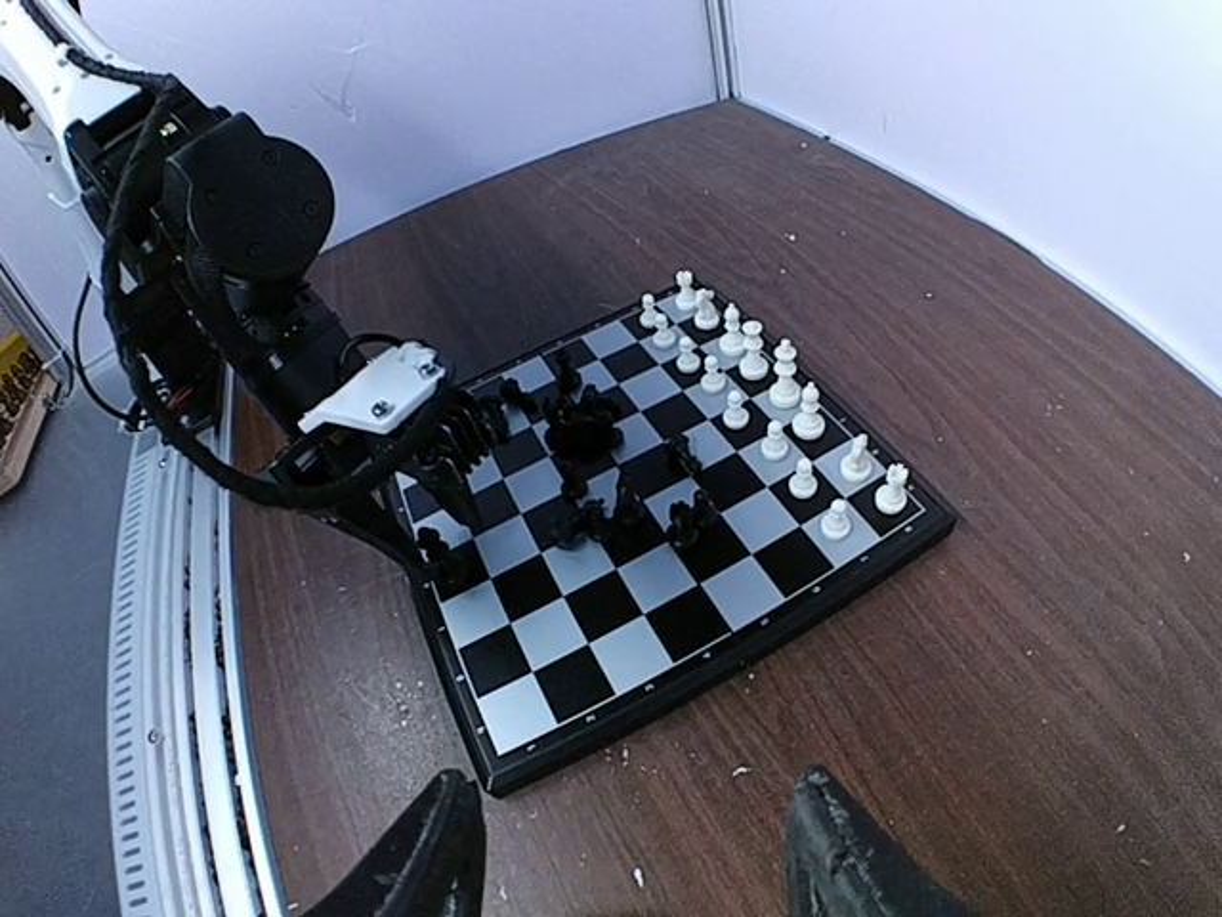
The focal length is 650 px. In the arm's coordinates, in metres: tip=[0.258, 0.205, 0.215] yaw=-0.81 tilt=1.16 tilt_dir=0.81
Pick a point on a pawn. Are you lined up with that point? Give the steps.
Pawn: pixel (804, 482)
Where the gripper would land, going straight down: (694, 889)
Gap right in the image ≈ 0.076 m
Gap up in the image ≈ 0.201 m
Image right, in the arm's axes = (cos(yaw), sin(yaw)) = (cos(-0.81), sin(-0.81)) = (0.689, -0.724)
Image up, in the arm's axes = (-sin(yaw), cos(yaw)) = (0.724, 0.689)
Move = gap right · image right + gap up · image up = 0.076 · (0.689, -0.724) + 0.201 · (0.724, 0.689) = (0.198, 0.083) m
New position = tip + move = (0.258, 0.205) + (0.198, 0.083) = (0.456, 0.288) m
Distance to move = √(0.198² + 0.083²) = 0.215 m
Lined up (within 0.02 m)? 0.215 ≥ 0.02, so no
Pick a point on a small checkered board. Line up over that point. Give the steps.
Small checkered board: pixel (562, 648)
Where the gripper would land, going straight down: (694, 889)
Gap right in the image ≈ -0.059 m
Gap up in the image ≈ 0.121 m
Image right, in the arm's axes = (cos(yaw), sin(yaw)) = (cos(-0.81), sin(-0.81)) = (0.689, -0.724)
Image up, in the arm's axes = (-sin(yaw), cos(yaw)) = (0.724, 0.689)
Move = gap right · image right + gap up · image up = -0.059 · (0.689, -0.724) + 0.121 · (0.724, 0.689) = (0.047, 0.126) m
New position = tip + move = (0.258, 0.205) + (0.047, 0.126) = (0.305, 0.331) m
Distance to move = √(0.047² + 0.126²) = 0.134 m
Lined up before the move (within 0.02 m)? 0.134 ≥ 0.02, so no
